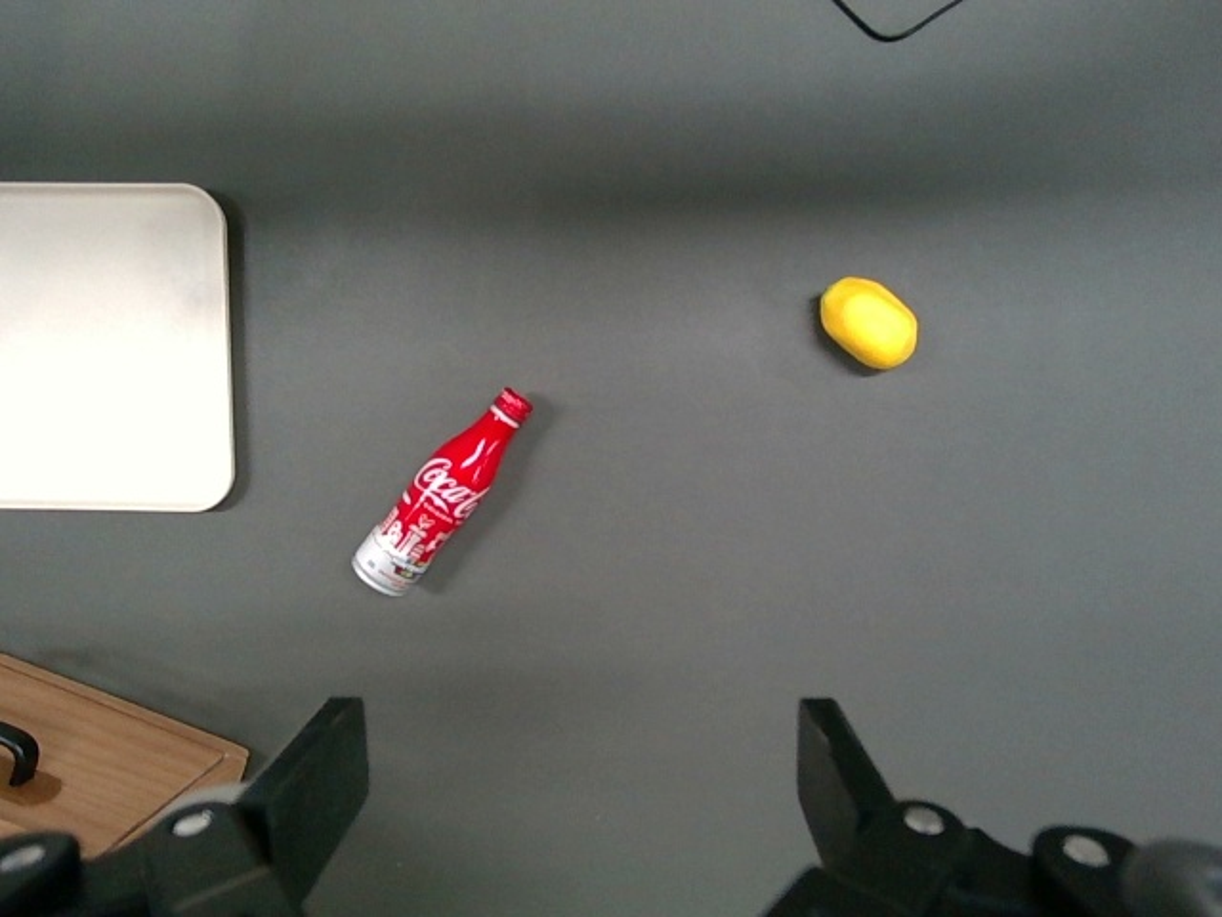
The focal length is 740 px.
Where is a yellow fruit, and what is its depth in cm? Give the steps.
Location: (869, 319)
Edge pixels: (832, 285), (906, 359)
Apparent span = √((906 − 832)² + (359 − 285)²) = 105 px
Real span ≈ 8.0 cm
Distance from the camera = focal length × real span ÷ apparent span = 740 × 8.0 ÷ 105 = 56.4 cm
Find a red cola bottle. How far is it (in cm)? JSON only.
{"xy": [443, 495], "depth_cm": 55.7}
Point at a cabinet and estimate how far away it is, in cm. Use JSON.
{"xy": [105, 755], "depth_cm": 56.6}
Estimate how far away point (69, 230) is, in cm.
59.8
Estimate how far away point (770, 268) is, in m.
0.59
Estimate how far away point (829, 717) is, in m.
0.13
